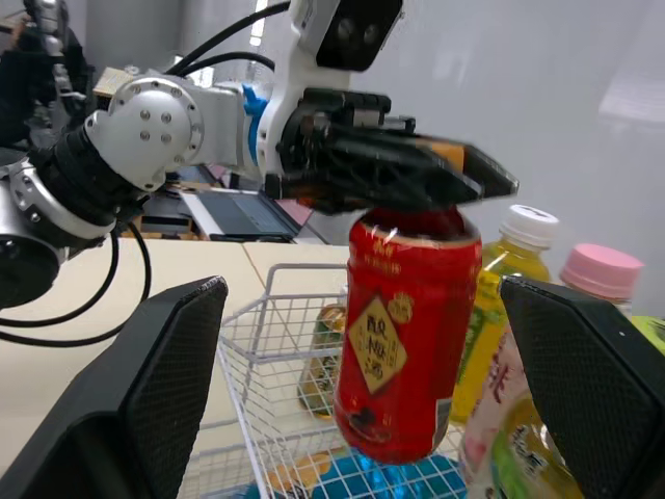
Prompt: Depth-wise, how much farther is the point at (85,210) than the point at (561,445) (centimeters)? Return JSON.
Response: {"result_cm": 19}

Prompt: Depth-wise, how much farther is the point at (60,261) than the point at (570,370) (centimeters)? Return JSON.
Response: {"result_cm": 21}

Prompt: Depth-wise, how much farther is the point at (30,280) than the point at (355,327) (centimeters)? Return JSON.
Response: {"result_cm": 9}

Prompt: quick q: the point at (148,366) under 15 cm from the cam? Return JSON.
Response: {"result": true}

